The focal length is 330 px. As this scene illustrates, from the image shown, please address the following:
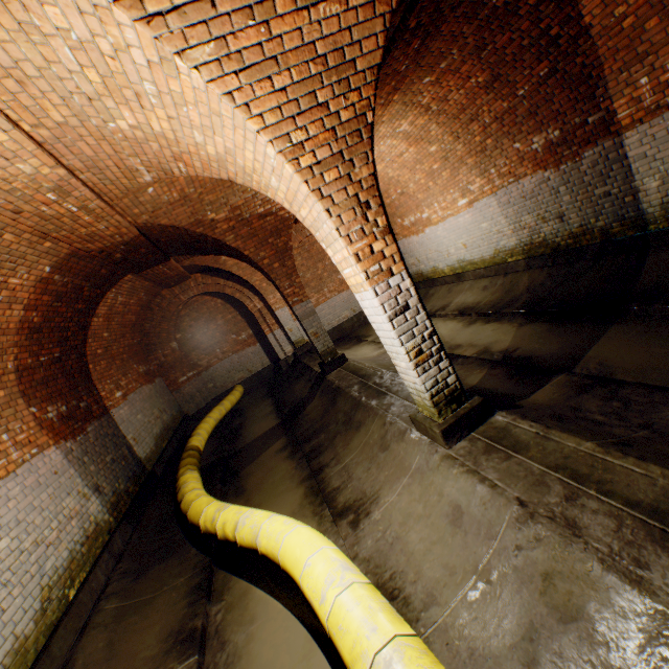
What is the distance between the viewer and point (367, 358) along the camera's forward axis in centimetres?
843

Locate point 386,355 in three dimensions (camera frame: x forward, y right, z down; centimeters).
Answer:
(817, 126, 52)

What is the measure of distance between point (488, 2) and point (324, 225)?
166 inches

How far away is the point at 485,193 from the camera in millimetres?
7695

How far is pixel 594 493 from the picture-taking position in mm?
2244

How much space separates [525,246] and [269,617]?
808 centimetres

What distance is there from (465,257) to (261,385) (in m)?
8.63

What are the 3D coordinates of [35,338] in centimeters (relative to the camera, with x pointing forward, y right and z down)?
(538, -481, 6)

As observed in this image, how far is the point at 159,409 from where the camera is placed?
9945mm

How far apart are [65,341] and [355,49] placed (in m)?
6.85

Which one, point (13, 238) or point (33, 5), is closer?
point (33, 5)

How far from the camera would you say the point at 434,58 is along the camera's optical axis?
5.34 meters

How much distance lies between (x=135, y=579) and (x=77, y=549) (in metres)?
0.88

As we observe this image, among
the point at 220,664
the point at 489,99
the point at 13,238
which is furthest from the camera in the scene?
the point at 489,99

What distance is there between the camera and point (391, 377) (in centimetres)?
590

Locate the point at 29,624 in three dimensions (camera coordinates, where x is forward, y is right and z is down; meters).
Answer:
(3.44, -3.13, 2.98)

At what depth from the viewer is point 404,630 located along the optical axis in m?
1.90

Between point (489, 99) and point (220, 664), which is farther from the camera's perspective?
point (489, 99)

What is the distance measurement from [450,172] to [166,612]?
9.56 m

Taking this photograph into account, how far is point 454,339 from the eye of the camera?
7.42 metres

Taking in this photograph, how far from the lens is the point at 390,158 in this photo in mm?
8641

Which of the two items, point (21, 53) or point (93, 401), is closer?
point (21, 53)

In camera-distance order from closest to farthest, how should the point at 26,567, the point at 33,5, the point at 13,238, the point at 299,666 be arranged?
1. the point at 33,5
2. the point at 299,666
3. the point at 26,567
4. the point at 13,238
